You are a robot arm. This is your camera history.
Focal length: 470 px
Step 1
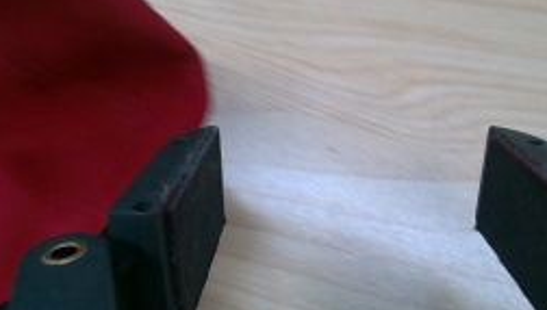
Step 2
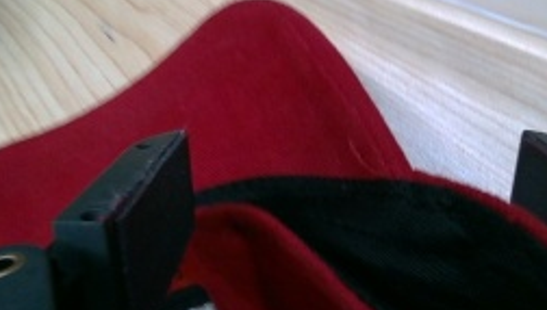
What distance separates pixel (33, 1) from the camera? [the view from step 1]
Approximately 14.4 centimetres.
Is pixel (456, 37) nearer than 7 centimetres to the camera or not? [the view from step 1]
no
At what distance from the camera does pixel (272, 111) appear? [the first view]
17.0 centimetres.
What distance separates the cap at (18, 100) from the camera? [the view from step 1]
Roughly 16.5 centimetres.
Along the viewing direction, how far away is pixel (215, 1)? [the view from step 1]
20.5 centimetres, roughly.
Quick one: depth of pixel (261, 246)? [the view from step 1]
Pixel (261, 246) sits about 14.4 centimetres away.
